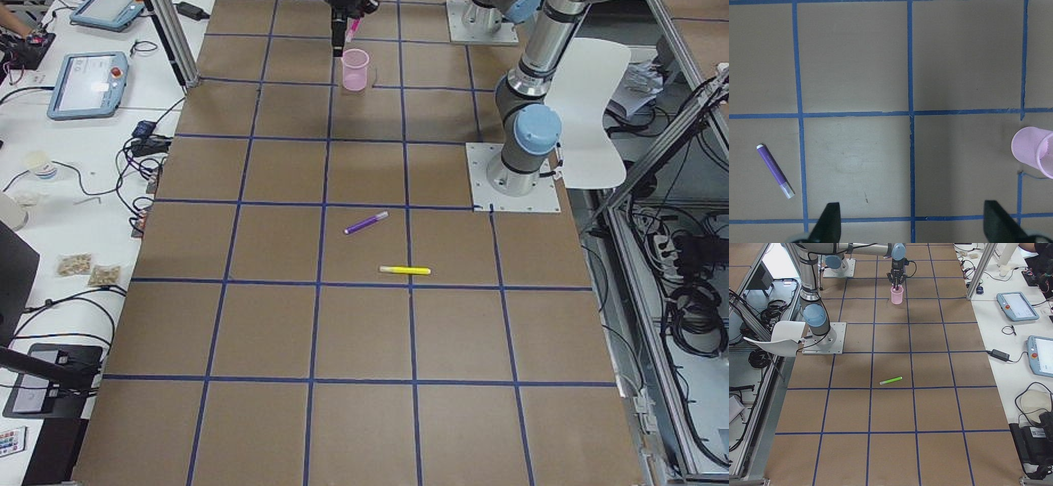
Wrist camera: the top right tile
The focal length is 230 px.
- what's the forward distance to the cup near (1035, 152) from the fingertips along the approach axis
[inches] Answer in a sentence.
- Only counting the approach direction, the cup near (1035, 152) is forward of the fingertip plane by 10.3 inches.
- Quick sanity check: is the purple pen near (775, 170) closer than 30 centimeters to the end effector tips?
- No
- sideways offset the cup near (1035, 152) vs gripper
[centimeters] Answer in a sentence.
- To line the gripper up with the cup near (1035, 152), it needs to move 24.3 centimeters to the right.
